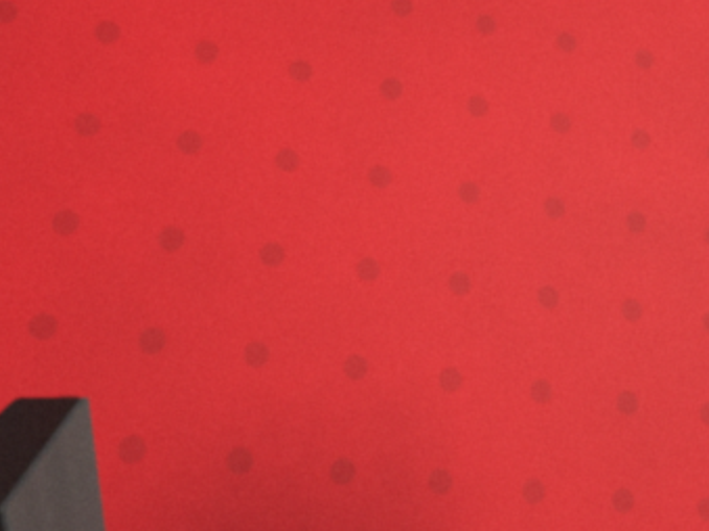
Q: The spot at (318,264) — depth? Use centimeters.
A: 18.0 cm
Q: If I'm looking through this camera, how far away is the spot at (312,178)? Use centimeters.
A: 18.2 cm
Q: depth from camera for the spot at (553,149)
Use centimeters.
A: 19.3 cm
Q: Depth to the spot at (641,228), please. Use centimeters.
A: 19.5 cm
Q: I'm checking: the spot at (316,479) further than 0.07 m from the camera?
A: yes
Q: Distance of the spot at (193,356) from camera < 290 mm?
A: yes
